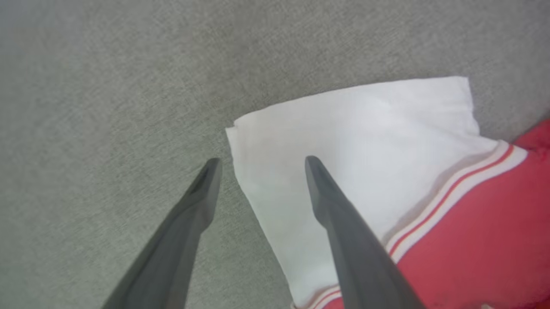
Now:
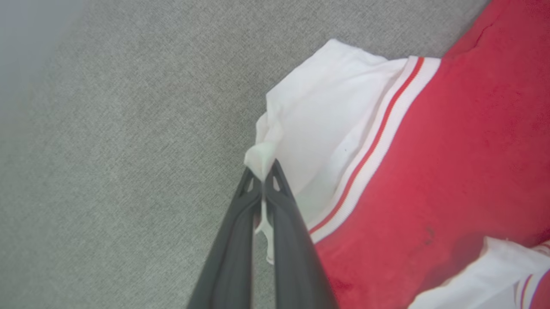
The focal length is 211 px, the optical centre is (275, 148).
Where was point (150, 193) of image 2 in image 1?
[160, 217]
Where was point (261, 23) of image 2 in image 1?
[325, 53]
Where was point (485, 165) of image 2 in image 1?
[497, 247]
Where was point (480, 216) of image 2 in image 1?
[476, 289]
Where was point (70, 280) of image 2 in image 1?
[57, 283]
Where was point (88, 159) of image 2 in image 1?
[88, 164]
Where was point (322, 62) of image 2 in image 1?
[381, 116]
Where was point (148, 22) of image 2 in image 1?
[184, 12]
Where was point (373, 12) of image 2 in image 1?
[450, 72]
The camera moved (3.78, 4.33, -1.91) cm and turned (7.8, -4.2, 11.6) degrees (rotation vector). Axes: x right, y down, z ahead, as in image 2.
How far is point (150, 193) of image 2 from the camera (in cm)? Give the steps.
Same point in image 1: (160, 217)
Lens distortion: small
With the camera's turn undone = (160, 217) rotated by (-7.8, 4.2, -11.6) degrees = (192, 269)
Parallax in y = 269 - 193 = 76 px
Pixels from centre = 269 - 148 = 121 px
Depth = (focal length · move down - pixels from centre · move ahead) / parallax = (211 · 4.33 - 121 · (-1.91)) / 76 = (913.63 - (-231.11)) / 76 = 1144.74 / 76 = 15.1 cm
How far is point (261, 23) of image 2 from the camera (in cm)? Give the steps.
Same point in image 1: (325, 53)
Lens distortion: small
With the camera's turn undone = (325, 53) rotated by (-7.8, 4.2, -11.6) degrees = (322, 75)
Parallax in x = 322 - 261 = 61 px
Pixels from centre = 322 - 275 = 47 px
Depth = (focal length · move right - pixels from centre · move ahead) / parallax = (211 · 3.78 - 47 · (-1.91)) / 61 = (797.58 - (-89.77)) / 61 = 887.35 / 61 = 14.5 cm
